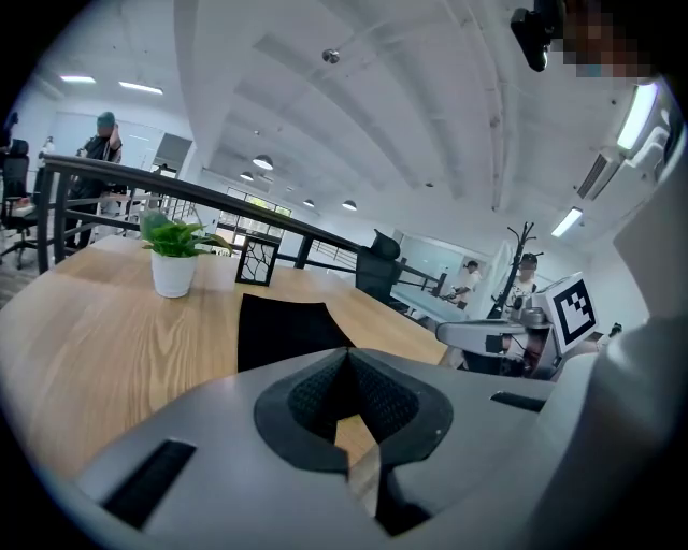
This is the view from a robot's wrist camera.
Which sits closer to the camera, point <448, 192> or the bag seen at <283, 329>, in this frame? The bag seen at <283, 329>
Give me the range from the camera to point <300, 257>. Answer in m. 1.01 m
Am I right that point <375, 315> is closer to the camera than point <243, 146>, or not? Yes
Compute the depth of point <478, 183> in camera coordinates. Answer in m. 2.94 m
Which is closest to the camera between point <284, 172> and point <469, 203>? Point <469, 203>
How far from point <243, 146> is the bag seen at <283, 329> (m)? 6.52 m
